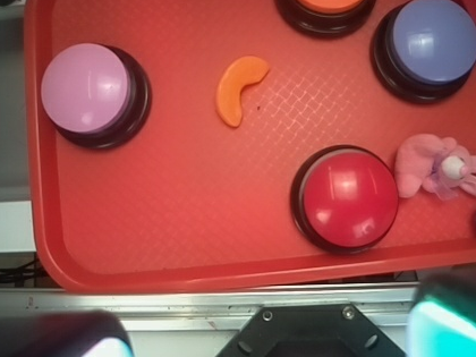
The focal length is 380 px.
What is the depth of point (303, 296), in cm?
30.0
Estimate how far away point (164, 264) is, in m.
0.305
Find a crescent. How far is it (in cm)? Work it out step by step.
Location: (240, 87)
Edge pixels: (221, 118), (254, 57)
Size in the image = sqrt((254 - 221)^2 + (118 - 57)^2) = 69 px
Real size ≈ 5.9 cm
Depth = focal length * real size / size in the image = 380 * 5.9 / 69 = 32.5 cm
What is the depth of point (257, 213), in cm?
31.0
